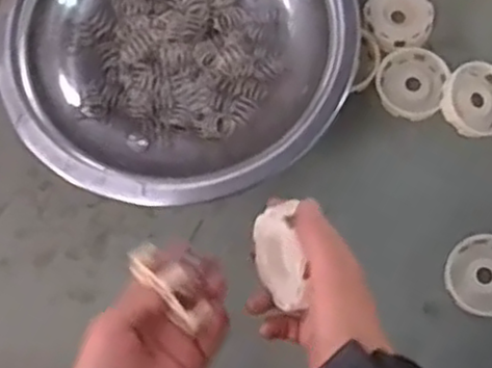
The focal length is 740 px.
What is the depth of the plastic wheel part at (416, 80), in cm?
68.5
